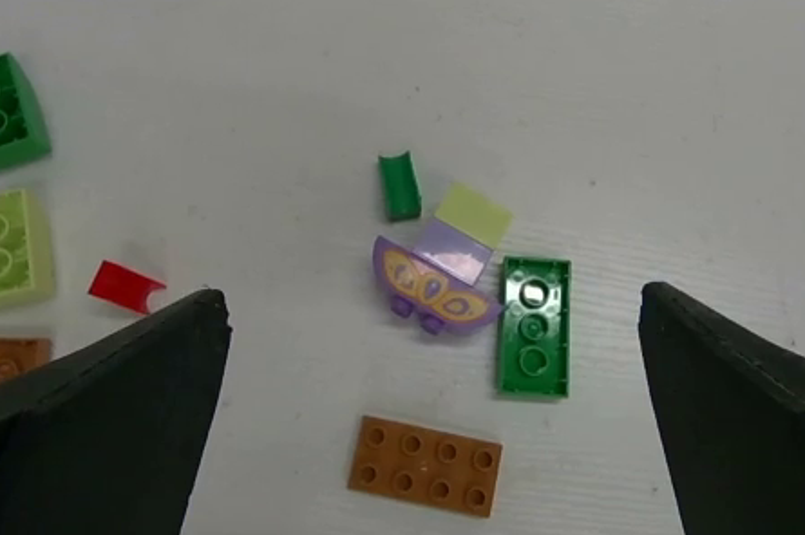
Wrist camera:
[request] A speaker who always confuses left and right asks for 'the left one' of the orange-brown brick located at (404, 461) and the larger green lego located at (2, 132) in this picture. Which do they actually want, the larger green lego located at (2, 132) or the orange-brown brick located at (404, 461)?
[reply] The orange-brown brick.
[request] If the orange-brown brick located at (404, 461) tows the larger green lego located at (2, 132) behind it, which way is the pair heading in the image, right or left?
[reply] Right.
[request] If pixel rows were numbered from the bottom of the photo upward, which of the orange-brown brick located at (404, 461) or the small green lego located at (536, 284) would sit on a higher-numbered row?
[reply] The small green lego.
[request] Cropping slivers off the image's lower edge, which object is lost sooner, the orange-brown brick located at (404, 461) or the larger green lego located at (2, 132)?
[reply] The orange-brown brick.
[request] Suppose the small green lego located at (536, 284) and a cup placed at the exact middle of the image trade positions. Which way does the small green lego located at (536, 284) travel, right or left?
[reply] Left.
